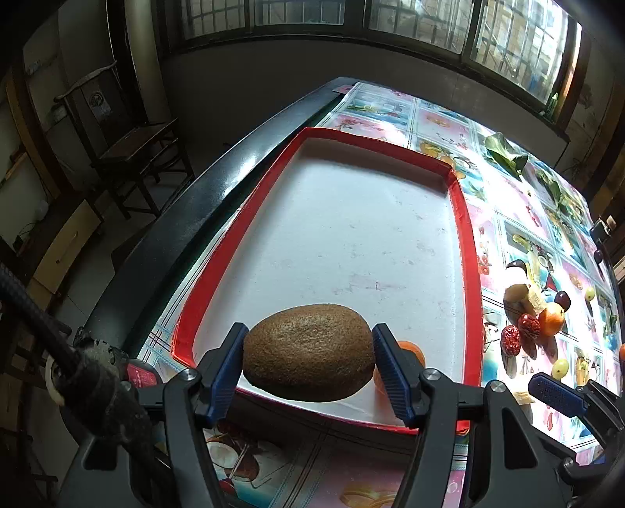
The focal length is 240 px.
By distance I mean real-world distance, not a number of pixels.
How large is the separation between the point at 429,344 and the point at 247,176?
0.799 ft

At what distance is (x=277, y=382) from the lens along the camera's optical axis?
0.278 ft

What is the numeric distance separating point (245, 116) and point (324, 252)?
5.049ft

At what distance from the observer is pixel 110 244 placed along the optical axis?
1072 mm

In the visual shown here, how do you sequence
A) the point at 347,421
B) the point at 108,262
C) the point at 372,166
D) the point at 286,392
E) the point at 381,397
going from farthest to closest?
1. the point at 108,262
2. the point at 372,166
3. the point at 381,397
4. the point at 347,421
5. the point at 286,392

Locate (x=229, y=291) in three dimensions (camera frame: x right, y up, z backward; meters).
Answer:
(-0.061, -0.021, -0.175)

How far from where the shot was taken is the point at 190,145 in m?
1.58

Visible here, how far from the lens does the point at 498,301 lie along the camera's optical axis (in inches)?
7.17

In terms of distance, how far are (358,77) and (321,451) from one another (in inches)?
55.60

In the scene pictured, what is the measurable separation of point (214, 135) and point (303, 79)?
2.611ft

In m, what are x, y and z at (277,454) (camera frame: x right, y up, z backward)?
(-0.021, -0.121, -0.117)

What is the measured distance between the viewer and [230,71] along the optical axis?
106.4 cm

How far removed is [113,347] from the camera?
100mm

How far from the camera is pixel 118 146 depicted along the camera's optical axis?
34.35 inches

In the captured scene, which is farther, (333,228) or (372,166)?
(372,166)

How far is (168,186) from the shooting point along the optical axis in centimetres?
133.5

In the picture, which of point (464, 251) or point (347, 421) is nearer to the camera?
point (347, 421)
